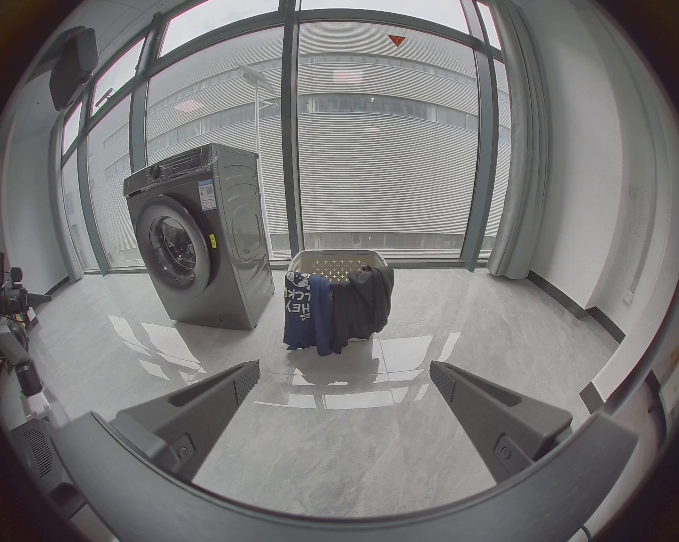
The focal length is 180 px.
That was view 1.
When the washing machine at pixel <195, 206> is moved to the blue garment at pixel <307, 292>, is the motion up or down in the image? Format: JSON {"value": "down"}
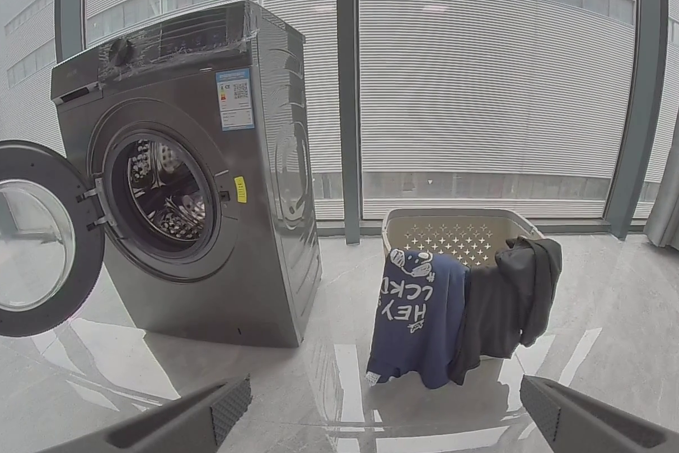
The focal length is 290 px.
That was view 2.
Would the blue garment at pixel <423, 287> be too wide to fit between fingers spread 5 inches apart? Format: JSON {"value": true}
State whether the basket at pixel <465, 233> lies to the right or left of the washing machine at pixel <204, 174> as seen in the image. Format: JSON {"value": "right"}
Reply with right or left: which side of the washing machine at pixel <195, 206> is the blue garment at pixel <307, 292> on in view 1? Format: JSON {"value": "right"}
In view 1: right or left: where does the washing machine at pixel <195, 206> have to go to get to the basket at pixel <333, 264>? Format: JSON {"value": "right"}
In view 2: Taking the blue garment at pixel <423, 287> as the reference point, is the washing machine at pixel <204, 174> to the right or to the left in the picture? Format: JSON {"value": "left"}
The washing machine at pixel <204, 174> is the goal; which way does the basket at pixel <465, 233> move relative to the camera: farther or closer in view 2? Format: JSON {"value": "closer"}
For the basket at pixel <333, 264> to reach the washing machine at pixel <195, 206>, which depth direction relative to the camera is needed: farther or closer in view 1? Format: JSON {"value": "closer"}
